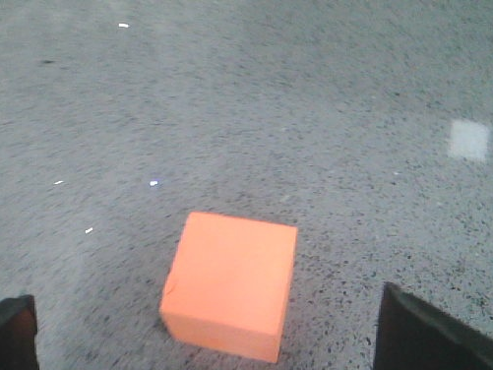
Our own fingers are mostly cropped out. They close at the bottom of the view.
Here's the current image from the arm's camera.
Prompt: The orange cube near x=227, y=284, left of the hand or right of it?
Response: right

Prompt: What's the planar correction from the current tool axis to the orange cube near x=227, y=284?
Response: 1.5cm right, 4.7cm down

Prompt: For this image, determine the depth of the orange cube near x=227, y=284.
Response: 24.6cm

